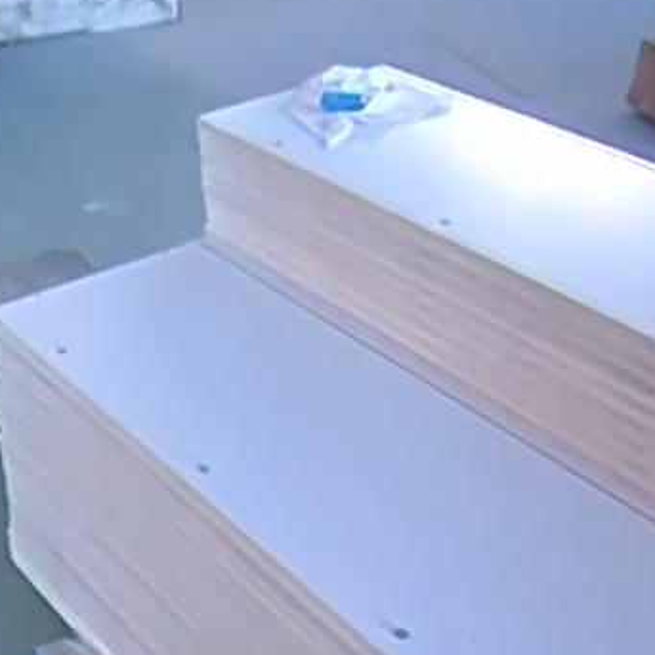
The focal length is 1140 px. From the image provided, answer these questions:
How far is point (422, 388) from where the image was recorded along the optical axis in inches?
61.57

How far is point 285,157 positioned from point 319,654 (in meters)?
0.766

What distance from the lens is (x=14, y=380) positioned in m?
1.640

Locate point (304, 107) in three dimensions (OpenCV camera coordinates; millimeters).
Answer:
(-39, -346, 1828)

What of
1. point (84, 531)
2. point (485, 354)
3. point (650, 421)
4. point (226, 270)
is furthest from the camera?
point (226, 270)

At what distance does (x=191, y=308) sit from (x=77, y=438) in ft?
0.972

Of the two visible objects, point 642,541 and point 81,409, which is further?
point 81,409

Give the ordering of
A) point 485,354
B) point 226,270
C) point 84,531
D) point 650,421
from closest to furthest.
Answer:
point 650,421 → point 485,354 → point 84,531 → point 226,270

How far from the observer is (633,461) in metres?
1.335

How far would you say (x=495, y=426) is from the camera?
1.488 metres

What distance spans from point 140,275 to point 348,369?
1.247 ft

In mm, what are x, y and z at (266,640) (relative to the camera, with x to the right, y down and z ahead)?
(-70, 360, 1299)

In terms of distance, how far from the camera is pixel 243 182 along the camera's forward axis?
5.895 feet

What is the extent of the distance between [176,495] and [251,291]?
47.7 cm

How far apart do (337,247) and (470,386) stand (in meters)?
0.290

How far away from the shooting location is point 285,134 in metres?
1.737

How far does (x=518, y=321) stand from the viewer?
4.664ft

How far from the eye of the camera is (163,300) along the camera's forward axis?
5.734 ft

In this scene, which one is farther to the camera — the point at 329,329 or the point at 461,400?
the point at 329,329

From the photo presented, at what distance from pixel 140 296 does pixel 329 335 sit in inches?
12.18

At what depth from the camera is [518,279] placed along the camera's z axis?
1.403 meters

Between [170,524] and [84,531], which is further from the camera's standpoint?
[84,531]

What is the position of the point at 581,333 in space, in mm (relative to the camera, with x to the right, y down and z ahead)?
(286, 7, 1345)
